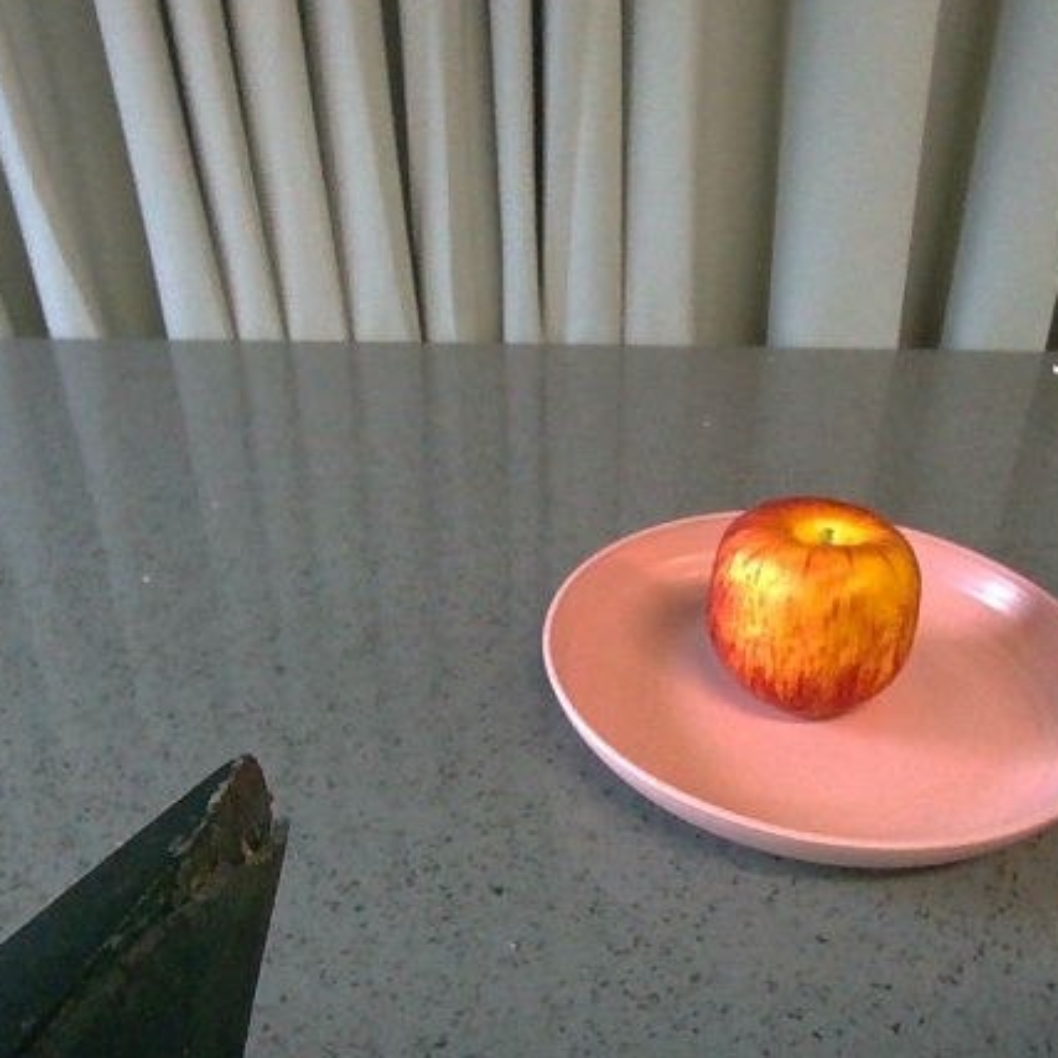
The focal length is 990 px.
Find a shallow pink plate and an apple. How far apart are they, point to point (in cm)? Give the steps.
Shallow pink plate: at (992, 734), depth ≈ 33.3 cm
Apple: at (816, 583), depth ≈ 31.0 cm
Offset in the image plane ≈ 8.3 cm
Depth offset = 33.3 - 31.0 = 2.3 cm
Total distance = sqrt(offset in the image plane^2 + depth offset^2) = sqrt(8.3^2 + 2.3^2) = 8.6 cm
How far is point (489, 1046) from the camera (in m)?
0.236
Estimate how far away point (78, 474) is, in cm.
52.0
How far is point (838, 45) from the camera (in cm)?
60.9
